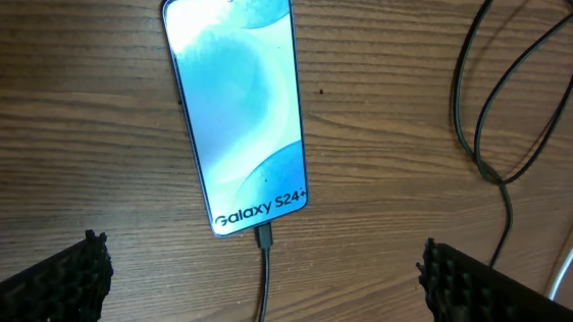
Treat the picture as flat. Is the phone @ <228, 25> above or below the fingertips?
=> In the picture, the phone @ <228, 25> is above the fingertips.
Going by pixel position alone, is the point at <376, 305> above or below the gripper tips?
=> In the image, the point at <376, 305> is below the gripper tips.
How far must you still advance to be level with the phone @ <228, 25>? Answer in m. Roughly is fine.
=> 0.13 m or so.
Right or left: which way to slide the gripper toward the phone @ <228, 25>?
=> Looks like left.
